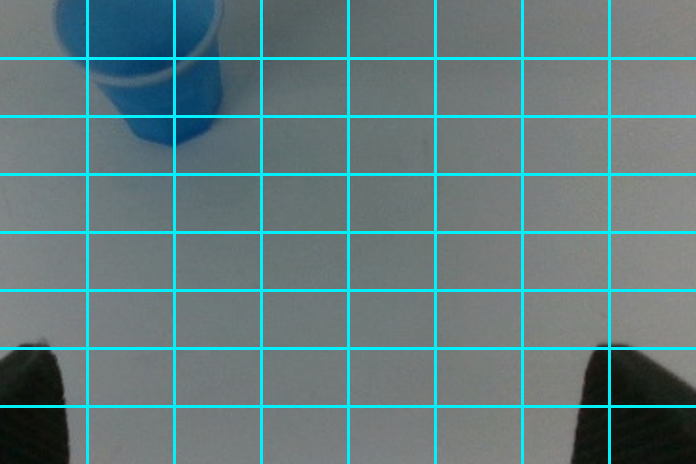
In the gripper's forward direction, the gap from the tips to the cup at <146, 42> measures 28.3 cm.
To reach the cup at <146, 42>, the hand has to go left.
